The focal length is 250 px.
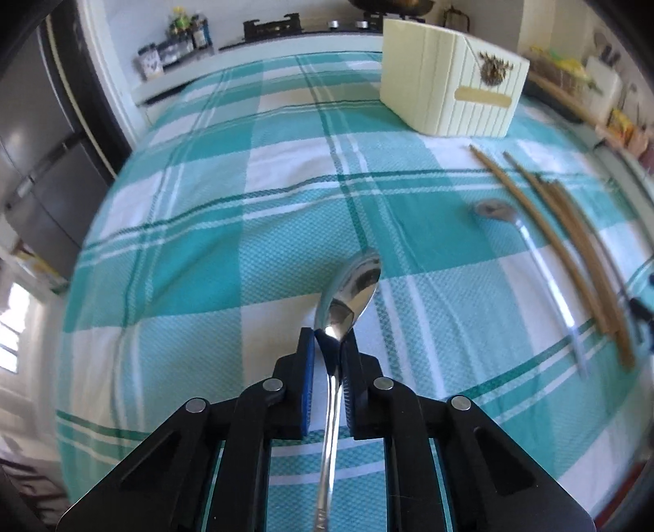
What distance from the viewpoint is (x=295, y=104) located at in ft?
0.92

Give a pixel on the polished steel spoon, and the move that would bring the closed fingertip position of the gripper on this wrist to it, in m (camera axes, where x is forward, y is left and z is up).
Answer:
(348, 295), offset (-0.014, -0.011, 0.024)

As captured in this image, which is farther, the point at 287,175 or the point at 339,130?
the point at 339,130

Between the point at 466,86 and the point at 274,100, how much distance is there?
253 millimetres

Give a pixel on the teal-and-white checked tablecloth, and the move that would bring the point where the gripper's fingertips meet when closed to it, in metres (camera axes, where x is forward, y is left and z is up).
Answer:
(204, 254), offset (0.030, 0.083, 0.046)

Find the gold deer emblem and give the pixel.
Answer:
[494, 71]

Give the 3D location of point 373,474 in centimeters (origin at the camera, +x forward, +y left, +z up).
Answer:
(9.2, -2.4, -9.9)

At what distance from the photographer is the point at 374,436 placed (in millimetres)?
67

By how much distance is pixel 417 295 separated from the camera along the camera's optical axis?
0.14m

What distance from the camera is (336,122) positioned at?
244 mm

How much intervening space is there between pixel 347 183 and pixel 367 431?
0.560ft

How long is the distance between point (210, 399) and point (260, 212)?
0.13m

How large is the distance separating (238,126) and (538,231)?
0.34 m

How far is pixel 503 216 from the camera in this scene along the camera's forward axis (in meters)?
0.15

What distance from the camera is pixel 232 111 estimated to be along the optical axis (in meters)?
0.29

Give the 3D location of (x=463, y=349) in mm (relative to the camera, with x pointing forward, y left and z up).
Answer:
(122, -78, -44)

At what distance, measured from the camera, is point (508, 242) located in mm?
157

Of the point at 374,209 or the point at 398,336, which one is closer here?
the point at 398,336

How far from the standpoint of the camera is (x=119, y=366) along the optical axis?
118 millimetres

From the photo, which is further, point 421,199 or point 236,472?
point 421,199
